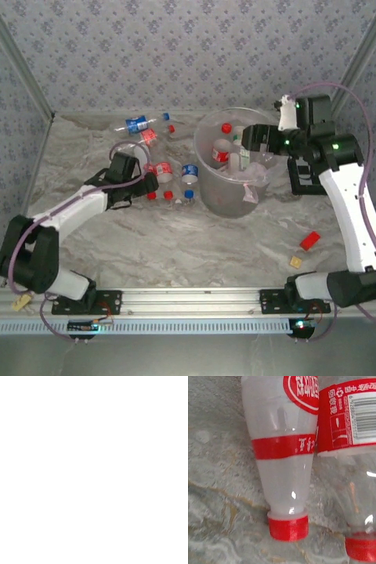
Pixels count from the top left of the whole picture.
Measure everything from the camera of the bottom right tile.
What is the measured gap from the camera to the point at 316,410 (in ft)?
0.476

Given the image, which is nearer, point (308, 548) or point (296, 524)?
point (296, 524)

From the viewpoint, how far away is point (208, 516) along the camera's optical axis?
0.162m

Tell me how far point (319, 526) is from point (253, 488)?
0.224 ft

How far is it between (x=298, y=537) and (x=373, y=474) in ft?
0.240

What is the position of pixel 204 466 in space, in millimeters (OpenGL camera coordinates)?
(-59, 3, -163)

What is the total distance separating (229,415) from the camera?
0.566 feet

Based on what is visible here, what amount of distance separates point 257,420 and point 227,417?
0.154 feet

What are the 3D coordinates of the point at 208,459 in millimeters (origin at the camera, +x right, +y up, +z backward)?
(-57, 8, -165)

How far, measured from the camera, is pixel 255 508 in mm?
174

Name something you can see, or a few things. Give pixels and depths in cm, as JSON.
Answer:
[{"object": "red-capped bottle", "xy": [282, 447], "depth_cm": 13.6}]

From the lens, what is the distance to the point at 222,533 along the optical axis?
16.4cm

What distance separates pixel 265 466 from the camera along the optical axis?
0.473 ft

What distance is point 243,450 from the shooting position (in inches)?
6.86

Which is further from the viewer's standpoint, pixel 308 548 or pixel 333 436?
pixel 308 548

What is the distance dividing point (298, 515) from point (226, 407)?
0.334 feet

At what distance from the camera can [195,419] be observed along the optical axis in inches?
6.45

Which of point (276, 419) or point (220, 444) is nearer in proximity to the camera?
point (276, 419)
